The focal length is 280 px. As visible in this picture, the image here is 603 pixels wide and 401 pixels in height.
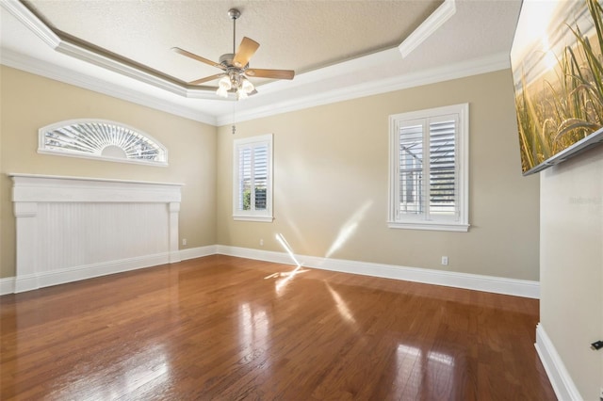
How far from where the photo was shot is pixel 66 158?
414 cm

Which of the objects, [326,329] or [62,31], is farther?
[62,31]

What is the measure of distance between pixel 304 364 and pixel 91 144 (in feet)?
15.1

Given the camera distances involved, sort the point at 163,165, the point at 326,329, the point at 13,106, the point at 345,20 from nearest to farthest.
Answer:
the point at 326,329 < the point at 345,20 < the point at 13,106 < the point at 163,165

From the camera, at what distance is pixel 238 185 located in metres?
6.14

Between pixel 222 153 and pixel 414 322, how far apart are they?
5.16m

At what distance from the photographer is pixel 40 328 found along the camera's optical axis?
2.64m

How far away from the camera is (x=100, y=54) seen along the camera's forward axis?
12.7 ft

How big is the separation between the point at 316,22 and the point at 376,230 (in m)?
2.97

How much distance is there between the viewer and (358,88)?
4.59 metres

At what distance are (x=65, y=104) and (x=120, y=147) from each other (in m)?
0.92

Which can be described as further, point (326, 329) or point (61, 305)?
point (61, 305)

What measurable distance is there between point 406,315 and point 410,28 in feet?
10.5

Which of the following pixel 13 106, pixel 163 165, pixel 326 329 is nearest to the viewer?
pixel 326 329

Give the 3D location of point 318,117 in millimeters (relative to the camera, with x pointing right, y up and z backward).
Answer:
(312, 1495, -5043)

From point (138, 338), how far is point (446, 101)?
4.57 m

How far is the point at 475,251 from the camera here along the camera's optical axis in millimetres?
3754

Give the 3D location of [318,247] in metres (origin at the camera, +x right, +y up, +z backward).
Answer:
(0.31, -0.83, -5.03)

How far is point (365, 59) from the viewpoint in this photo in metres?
3.84

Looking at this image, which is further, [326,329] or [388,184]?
[388,184]

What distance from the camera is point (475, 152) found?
3.75 metres

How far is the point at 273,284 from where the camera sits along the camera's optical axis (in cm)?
405

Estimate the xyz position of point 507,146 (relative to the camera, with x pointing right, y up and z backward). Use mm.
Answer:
(2612, 687, -3570)
